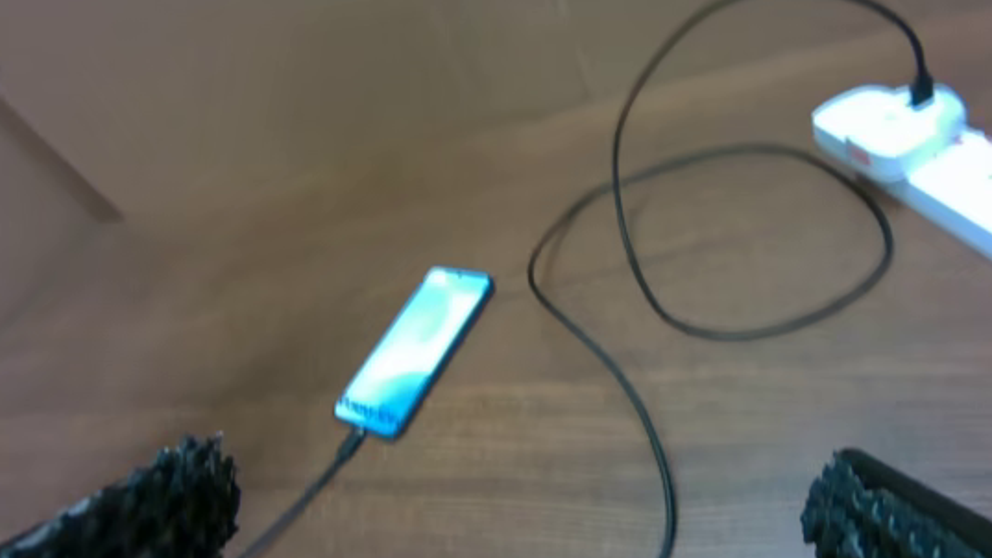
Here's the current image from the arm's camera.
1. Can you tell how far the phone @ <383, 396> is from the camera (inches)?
18.5 inches
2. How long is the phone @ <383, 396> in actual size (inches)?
6.2 inches
